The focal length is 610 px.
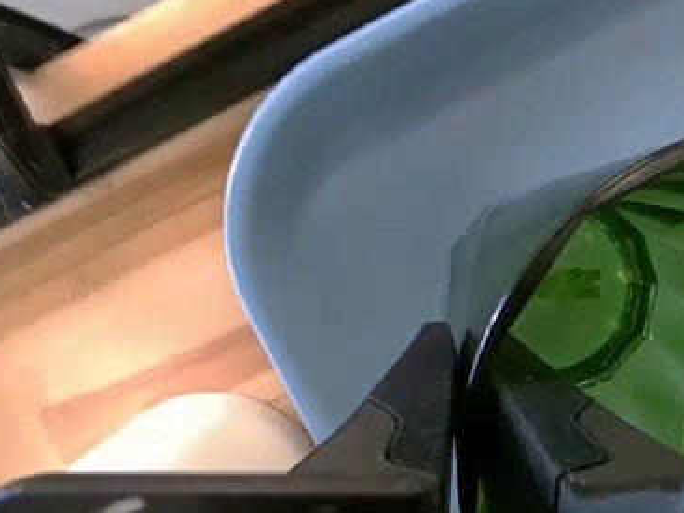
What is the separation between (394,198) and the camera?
0.726 feet

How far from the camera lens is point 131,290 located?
24.0 cm

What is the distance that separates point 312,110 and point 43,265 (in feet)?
0.400

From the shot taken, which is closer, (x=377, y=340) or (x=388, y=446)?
(x=388, y=446)

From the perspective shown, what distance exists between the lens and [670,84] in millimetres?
203

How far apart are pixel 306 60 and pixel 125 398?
0.145 meters

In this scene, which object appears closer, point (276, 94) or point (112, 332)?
point (276, 94)

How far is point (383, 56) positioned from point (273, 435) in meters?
0.131

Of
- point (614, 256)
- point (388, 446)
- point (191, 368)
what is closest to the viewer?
point (388, 446)

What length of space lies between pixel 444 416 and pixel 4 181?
192mm

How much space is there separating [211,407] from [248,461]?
0.126ft

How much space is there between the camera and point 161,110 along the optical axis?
0.714 ft

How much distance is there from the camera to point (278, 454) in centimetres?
20.0

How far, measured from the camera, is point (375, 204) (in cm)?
22.2

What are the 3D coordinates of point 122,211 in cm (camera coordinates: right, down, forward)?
(-8.2, -1.7, 23.7)

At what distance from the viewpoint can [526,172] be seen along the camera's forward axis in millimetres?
213

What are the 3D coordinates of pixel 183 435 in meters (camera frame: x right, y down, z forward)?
(-0.053, 0.061, 0.212)

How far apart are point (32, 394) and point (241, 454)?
0.344 feet

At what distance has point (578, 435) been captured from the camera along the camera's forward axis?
6.3 centimetres

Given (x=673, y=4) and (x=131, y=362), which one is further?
(x=131, y=362)

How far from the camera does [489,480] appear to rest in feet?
0.274

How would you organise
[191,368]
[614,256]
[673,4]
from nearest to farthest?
[614,256] → [673,4] → [191,368]

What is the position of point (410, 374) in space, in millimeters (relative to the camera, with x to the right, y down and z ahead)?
(10, 16, 82)
